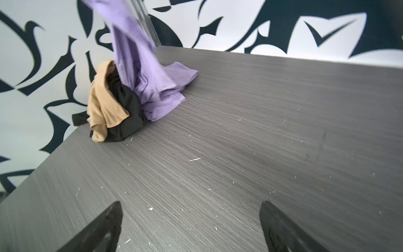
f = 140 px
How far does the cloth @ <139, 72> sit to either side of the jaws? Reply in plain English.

The sideways correction needed to align the end effector with the cloth @ <139, 72> is 128 mm left.

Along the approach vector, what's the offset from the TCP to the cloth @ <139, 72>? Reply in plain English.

Moving straight along its axis, the tool tip reaches the level of the cloth @ <139, 72> after 315 mm.

